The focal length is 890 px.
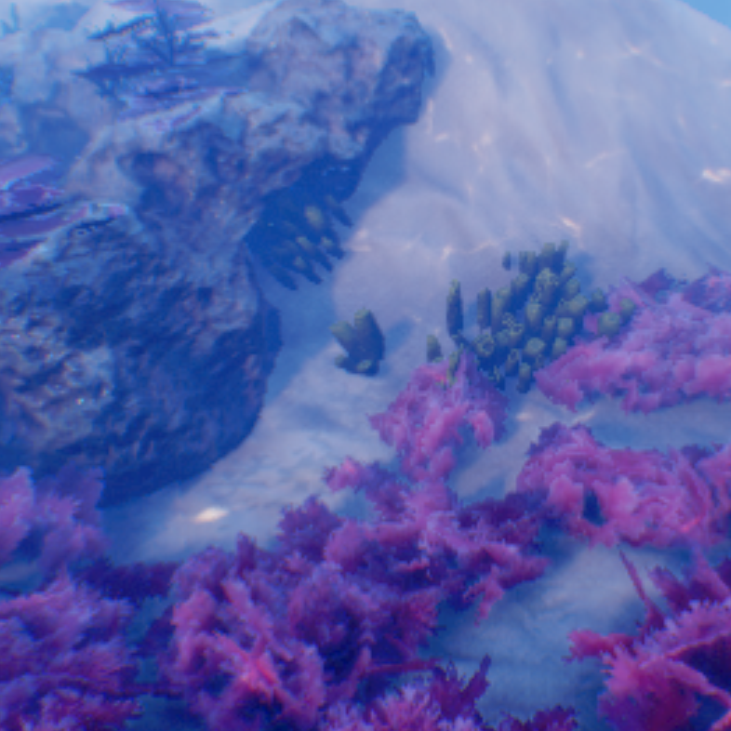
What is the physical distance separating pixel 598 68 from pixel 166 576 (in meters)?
6.86

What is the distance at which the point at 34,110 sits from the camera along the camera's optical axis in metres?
9.81

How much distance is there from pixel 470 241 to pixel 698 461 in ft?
11.3

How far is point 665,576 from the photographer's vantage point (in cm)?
461

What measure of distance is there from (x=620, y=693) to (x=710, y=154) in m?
7.21

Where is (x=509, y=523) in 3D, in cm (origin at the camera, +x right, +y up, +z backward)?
(96, -99, -577)

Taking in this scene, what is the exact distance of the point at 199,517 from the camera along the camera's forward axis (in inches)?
274

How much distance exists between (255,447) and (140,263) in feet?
6.05

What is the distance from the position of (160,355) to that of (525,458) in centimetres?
299

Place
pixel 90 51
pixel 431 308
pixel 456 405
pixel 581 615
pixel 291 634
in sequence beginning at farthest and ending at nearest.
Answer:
pixel 90 51 > pixel 431 308 > pixel 456 405 > pixel 581 615 > pixel 291 634

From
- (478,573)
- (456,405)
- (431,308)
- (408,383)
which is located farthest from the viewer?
(431,308)

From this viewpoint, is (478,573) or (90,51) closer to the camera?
(478,573)

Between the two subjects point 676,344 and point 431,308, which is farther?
point 431,308

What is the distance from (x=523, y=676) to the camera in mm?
4786

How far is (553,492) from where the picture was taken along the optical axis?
5.99 metres

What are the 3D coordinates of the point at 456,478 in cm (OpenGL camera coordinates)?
(74, -84, -693)

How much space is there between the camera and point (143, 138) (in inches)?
306

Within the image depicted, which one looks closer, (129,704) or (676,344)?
(129,704)

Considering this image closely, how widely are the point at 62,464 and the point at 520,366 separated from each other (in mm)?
3662

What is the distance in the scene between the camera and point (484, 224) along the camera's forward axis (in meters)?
8.88

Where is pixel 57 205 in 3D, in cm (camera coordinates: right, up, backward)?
(-221, 121, -687)

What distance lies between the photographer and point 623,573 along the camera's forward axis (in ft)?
18.1

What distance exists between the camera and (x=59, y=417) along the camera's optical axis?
22.6 feet
